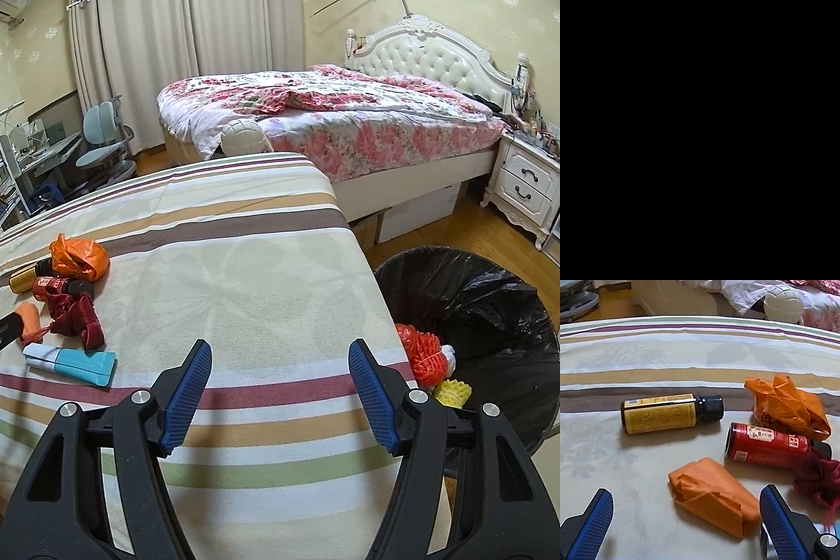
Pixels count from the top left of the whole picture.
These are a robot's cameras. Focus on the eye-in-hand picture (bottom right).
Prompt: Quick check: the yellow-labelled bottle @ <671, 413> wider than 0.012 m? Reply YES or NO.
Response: YES

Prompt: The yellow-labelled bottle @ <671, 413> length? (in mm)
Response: 71 mm

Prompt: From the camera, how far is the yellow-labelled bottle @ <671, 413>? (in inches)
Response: 6.5 in

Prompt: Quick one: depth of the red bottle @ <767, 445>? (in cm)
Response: 14.2 cm

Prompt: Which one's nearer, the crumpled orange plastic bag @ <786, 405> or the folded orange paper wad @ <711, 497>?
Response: the folded orange paper wad

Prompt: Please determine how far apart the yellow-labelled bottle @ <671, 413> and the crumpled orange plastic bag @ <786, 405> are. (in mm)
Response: 76 mm

